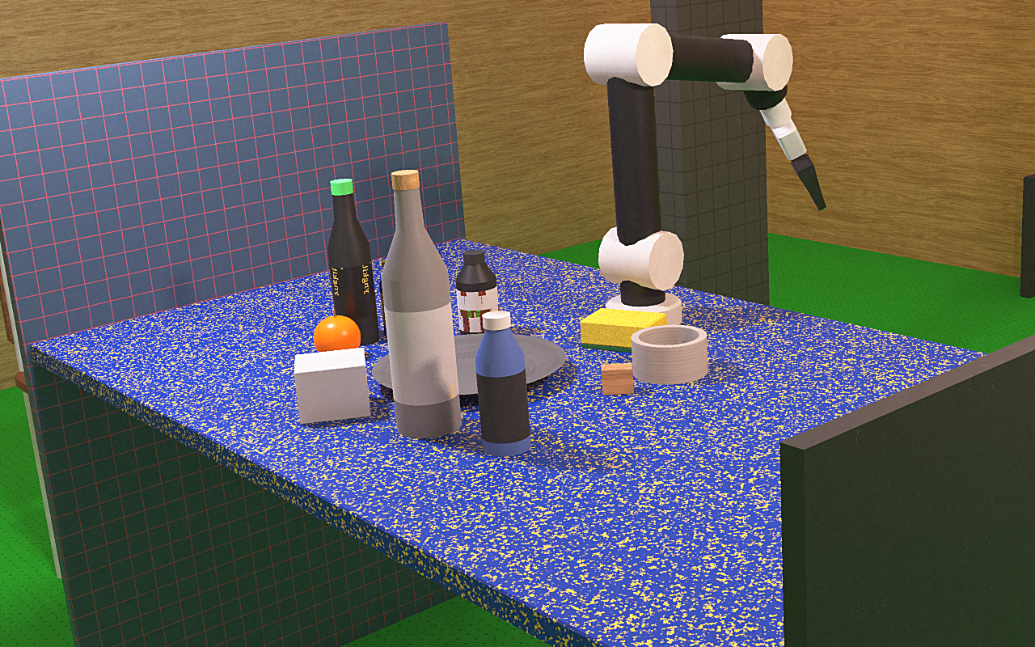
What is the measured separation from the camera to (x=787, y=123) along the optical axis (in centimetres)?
210.1

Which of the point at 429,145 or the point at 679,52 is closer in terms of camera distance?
the point at 679,52

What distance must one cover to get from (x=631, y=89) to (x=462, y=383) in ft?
1.47

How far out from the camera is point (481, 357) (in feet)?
4.91

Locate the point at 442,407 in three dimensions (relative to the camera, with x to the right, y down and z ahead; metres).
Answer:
(-0.085, 0.095, 1.583)

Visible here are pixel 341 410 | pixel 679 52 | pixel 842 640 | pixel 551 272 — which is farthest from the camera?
pixel 551 272

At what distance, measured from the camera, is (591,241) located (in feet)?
18.16

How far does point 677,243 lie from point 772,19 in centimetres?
351.1

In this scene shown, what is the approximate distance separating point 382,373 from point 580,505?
0.48m

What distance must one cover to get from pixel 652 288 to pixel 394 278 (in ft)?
1.59

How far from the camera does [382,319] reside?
2078 millimetres

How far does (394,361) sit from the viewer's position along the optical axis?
1578 millimetres

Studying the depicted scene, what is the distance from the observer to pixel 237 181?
2.26 metres

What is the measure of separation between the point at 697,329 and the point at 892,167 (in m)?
3.38

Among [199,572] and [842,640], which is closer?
[842,640]

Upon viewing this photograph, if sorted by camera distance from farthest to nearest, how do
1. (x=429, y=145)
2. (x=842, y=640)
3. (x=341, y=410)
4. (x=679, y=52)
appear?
(x=429, y=145) → (x=679, y=52) → (x=341, y=410) → (x=842, y=640)

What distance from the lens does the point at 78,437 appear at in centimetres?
216.8

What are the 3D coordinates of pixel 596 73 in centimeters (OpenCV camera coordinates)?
(10.5, -33.3, 184.6)

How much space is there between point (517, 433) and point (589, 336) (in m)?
0.37

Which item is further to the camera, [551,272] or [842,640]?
[551,272]

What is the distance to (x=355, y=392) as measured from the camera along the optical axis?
1661mm

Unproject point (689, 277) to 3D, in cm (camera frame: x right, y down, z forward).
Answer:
(36.7, -9.8, 296.3)

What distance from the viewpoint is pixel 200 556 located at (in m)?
2.34
